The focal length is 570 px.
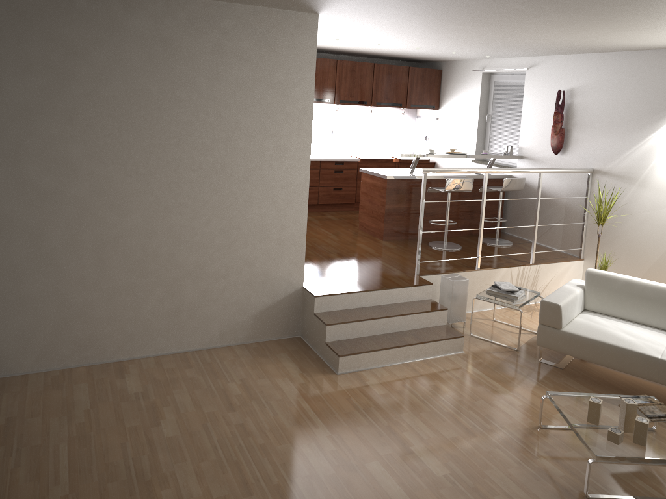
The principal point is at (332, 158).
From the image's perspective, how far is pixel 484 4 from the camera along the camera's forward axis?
3.86m

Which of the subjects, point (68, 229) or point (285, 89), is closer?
point (68, 229)

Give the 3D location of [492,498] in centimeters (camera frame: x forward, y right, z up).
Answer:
(308, 86, -184)

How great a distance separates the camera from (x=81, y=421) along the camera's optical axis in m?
3.56

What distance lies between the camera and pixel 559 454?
3.52m

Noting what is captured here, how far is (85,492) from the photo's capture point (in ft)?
9.65

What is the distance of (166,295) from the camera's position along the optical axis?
4485 mm

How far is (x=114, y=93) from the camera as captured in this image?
13.6ft

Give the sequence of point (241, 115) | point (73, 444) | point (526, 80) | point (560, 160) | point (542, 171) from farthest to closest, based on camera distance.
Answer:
point (526, 80) > point (560, 160) > point (542, 171) > point (241, 115) > point (73, 444)

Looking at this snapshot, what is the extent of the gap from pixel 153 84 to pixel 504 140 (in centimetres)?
523

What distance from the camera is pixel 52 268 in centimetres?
410

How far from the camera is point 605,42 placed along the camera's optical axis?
5.47m

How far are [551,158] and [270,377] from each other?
14.7ft

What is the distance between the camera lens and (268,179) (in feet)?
15.6

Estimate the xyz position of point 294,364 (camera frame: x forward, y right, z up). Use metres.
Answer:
(4.49, -0.30, -1.63)

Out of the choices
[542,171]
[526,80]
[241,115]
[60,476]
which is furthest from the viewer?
[526,80]

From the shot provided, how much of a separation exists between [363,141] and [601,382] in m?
5.39

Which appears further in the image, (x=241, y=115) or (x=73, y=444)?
(x=241, y=115)

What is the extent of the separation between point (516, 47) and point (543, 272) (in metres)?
2.51

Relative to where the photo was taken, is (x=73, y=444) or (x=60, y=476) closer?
(x=60, y=476)

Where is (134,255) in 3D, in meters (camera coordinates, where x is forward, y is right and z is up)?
(4.34, -1.51, -0.74)

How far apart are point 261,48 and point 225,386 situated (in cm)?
258

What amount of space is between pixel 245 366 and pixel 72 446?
1.39 m
